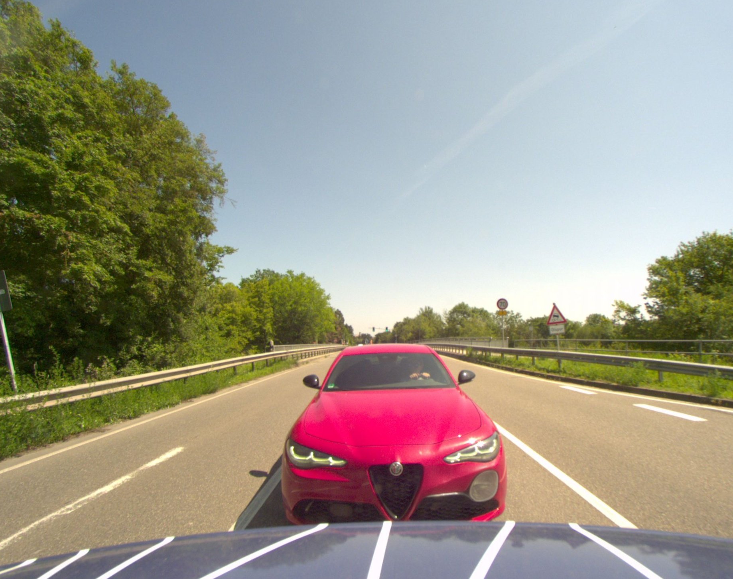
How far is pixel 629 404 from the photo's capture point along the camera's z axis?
7520 millimetres

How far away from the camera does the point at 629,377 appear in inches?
346

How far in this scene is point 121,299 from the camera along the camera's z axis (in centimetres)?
1324

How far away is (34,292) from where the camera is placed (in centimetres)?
1006

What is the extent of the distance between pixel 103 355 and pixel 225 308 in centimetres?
4576

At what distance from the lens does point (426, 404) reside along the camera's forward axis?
3.61 metres

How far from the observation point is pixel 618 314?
98.4 ft

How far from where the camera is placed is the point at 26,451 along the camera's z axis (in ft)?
17.5

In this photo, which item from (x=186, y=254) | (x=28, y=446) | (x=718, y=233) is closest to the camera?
(x=28, y=446)

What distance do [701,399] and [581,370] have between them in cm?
367

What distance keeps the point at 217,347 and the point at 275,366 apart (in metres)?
2.91

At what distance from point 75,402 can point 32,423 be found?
1.51 metres

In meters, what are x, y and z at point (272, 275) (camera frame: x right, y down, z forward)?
(-19.69, -2.61, 80.29)

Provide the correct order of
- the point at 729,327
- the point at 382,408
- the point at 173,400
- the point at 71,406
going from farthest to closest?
the point at 729,327 → the point at 173,400 → the point at 71,406 → the point at 382,408

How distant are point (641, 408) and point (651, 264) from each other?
29151 millimetres

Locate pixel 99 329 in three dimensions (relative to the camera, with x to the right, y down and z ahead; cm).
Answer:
(-890, 141, 1270)

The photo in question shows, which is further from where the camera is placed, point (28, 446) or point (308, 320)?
point (308, 320)

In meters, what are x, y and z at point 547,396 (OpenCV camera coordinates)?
(4.71, 2.77, 8.81)

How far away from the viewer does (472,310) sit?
2852 inches

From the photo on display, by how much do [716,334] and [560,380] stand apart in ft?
52.1

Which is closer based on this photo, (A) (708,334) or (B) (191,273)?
(B) (191,273)

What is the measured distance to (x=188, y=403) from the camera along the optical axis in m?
9.76

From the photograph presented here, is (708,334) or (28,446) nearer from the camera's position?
(28,446)
